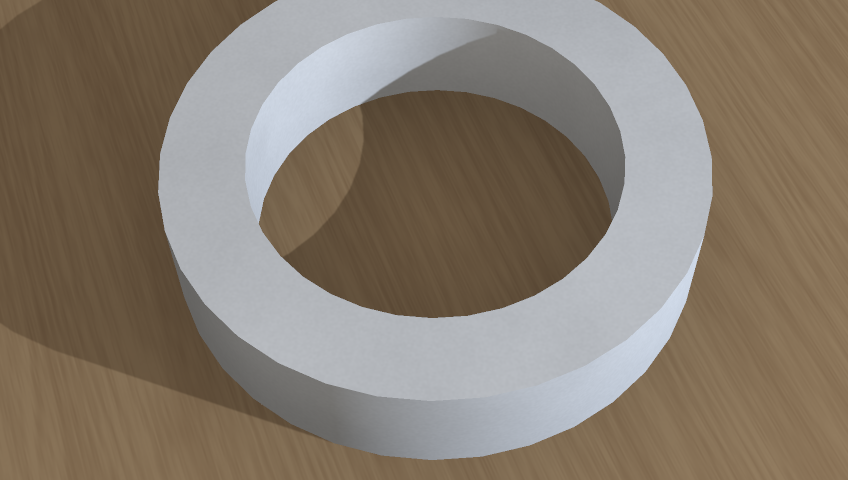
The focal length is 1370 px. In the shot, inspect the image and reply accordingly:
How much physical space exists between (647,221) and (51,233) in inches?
4.98

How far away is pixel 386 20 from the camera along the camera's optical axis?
0.295 meters

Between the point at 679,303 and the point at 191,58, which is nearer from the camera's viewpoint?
the point at 679,303

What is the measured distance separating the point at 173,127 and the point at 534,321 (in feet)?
0.280

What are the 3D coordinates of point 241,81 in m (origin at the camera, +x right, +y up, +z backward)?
(-0.038, 0.033, -0.285)

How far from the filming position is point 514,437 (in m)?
0.259

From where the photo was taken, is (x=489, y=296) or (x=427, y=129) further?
(x=427, y=129)

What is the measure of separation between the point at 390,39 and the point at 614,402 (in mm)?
93

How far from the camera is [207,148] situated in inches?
10.84

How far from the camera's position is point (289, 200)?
29.7 cm

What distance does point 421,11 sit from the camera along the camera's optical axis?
0.296m

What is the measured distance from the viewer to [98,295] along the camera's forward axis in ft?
0.932

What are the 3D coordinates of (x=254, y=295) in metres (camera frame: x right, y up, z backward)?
(-0.032, -0.010, -0.255)

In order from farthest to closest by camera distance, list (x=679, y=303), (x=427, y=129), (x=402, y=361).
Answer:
(x=427, y=129)
(x=679, y=303)
(x=402, y=361)

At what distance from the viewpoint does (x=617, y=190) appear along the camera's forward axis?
0.284 m

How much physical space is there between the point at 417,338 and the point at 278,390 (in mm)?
29

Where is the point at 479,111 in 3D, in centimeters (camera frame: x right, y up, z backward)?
(1.3, 2.9, -31.1)

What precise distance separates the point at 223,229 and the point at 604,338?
0.076m

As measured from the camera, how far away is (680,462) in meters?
0.261

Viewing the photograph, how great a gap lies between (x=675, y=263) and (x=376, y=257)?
6.5cm

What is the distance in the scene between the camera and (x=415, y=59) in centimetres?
30.6

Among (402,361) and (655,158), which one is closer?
(402,361)

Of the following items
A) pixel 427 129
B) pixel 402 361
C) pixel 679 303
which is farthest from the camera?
pixel 427 129
